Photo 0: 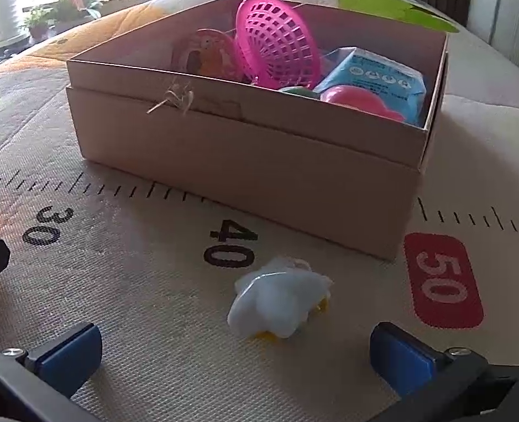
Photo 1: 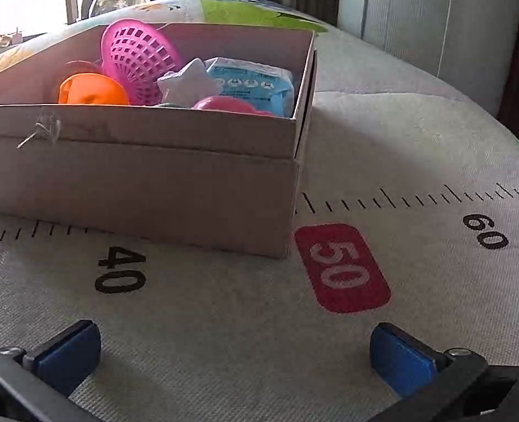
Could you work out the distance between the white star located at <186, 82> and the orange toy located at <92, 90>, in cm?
5.5 centimetres
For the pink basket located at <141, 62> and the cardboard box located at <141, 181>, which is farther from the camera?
the pink basket
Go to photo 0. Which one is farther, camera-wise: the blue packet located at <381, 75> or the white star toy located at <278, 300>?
the blue packet
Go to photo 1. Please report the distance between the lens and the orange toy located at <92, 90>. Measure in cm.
20.0 centimetres
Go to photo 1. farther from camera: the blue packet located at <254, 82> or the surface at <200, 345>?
the blue packet located at <254, 82>
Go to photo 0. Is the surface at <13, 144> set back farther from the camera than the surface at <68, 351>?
yes
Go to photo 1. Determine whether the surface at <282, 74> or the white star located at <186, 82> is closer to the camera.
the white star located at <186, 82>
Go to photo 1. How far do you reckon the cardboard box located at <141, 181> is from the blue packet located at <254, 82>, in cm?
11.6 centimetres
